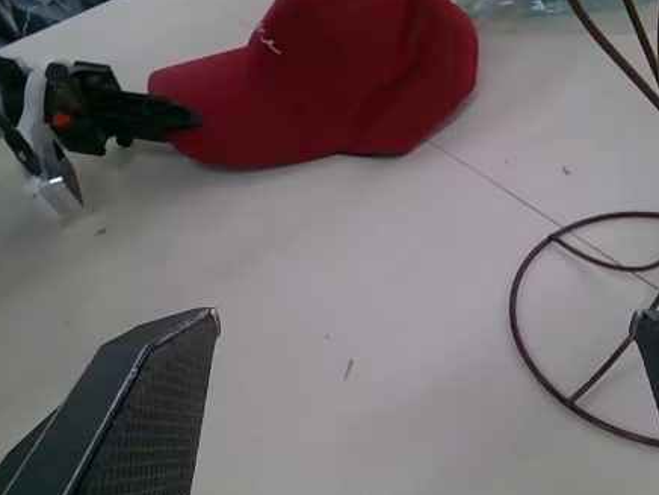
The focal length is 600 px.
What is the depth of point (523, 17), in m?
0.522
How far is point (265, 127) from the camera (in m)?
0.445
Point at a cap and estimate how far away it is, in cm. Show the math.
Position in the image: (358, 61)
Edge pixels: (271, 9), (369, 154)
Apparent span = √((369 - 271)² + (154 - 9)²) = 175 px
Real span ≈ 12.4 cm
Depth = focal length × real span / apparent span = 600 × 12.4 / 175 = 42.5 cm
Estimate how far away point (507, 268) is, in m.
0.358
